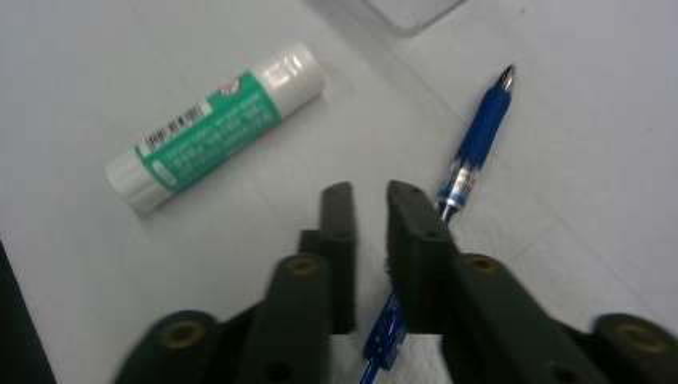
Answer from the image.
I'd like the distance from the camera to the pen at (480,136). It's about 14.6 cm away.
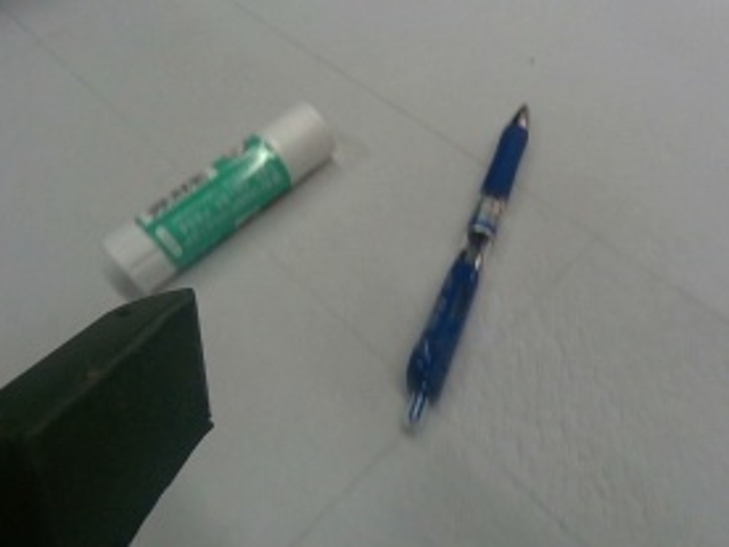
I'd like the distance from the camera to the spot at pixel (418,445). It's about 18.6 cm away.
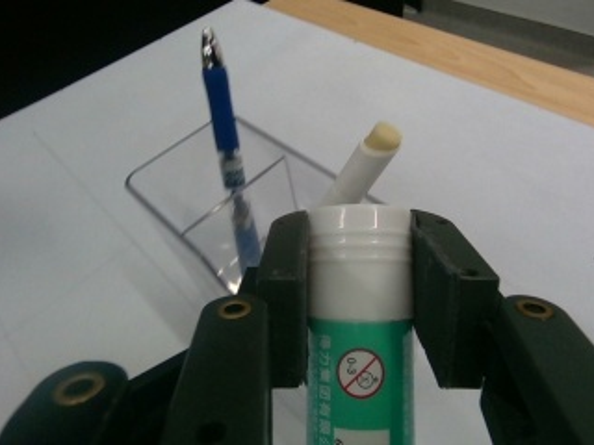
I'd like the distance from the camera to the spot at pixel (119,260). It's about 28.6 cm away.
